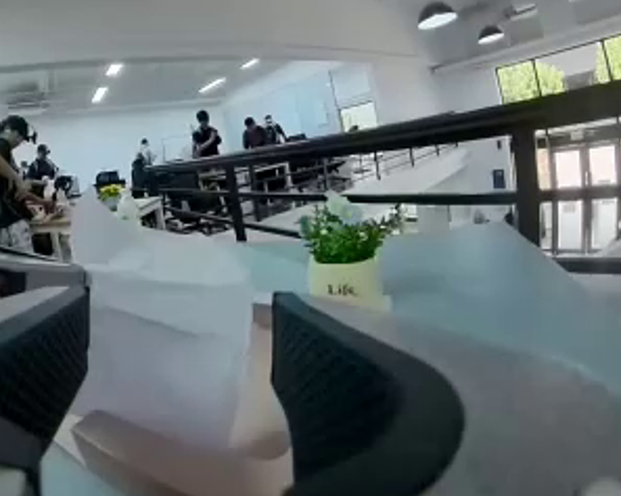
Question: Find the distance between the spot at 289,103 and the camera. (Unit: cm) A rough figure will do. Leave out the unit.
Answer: 493

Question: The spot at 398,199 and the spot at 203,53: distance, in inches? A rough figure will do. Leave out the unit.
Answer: 112

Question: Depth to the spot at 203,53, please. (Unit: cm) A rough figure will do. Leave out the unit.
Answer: 280

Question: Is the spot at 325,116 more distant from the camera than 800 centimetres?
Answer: No.

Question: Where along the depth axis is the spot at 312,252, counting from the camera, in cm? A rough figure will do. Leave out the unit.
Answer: 58

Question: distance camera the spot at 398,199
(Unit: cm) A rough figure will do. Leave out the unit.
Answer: 116

